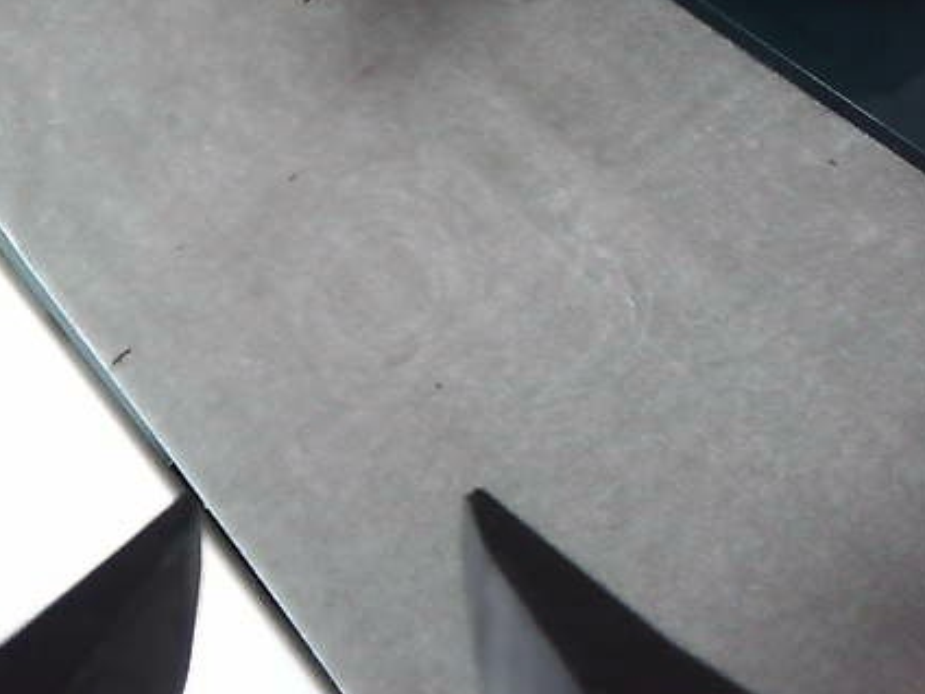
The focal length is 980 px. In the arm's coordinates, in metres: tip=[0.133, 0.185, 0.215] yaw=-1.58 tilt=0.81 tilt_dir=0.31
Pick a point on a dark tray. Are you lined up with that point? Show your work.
Dark tray: pixel (899, 42)
Going straight down, the gripper lands at: (524, 624)
Gap right in the image: about 0.131 m
Gap up in the image: about 0.176 m
Image right, in the arm's axes = (cos(yaw), sin(yaw)) = (cos(-1.58), sin(-1.58)) = (-0.009, -1.000)
Image up, in the arm's axes = (-sin(yaw), cos(yaw)) = (1.000, -0.009)
Move = gap right * image right + gap up * image up = 0.131 * (-0.009, -1.000) + 0.176 * (1.000, -0.009) = (0.175, -0.133) m
New position = tip + move = (0.133, 0.185) + (0.175, -0.133) = (0.308, 0.052) m
Distance to move = sqrt(0.175^2 + (-0.133)^2) = 0.220 m
Lined up (within 0.02 m)? 0.220 >= 0.02, so no
